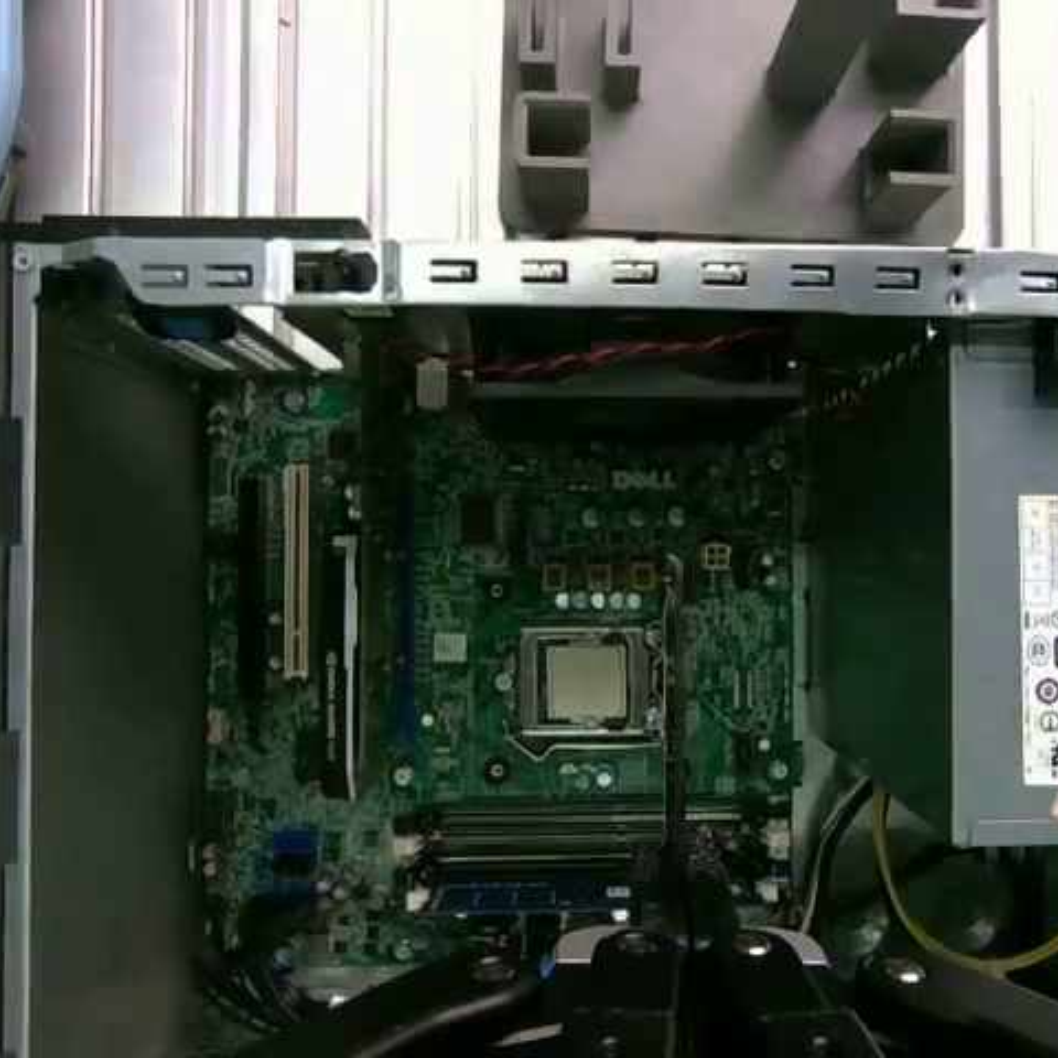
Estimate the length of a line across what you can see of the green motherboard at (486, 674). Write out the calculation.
Physical size ≈ 24.2 cm
Edge pixels: (209, 669), (791, 681)
Apparent size = √((791 - 209)² + (681 - 669)²) = 582 px
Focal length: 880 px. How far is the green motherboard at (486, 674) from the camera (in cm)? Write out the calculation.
Distance = focal length × physical size / apparent size = 880 × 24.2 / 582 = 36.6 cm
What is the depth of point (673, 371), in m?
0.227
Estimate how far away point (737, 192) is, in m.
0.383
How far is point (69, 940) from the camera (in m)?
0.237
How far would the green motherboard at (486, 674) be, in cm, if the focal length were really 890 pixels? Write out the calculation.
Distance = focal length × physical size / apparent size = 890 × 24.2 / 582 = 37.0 cm
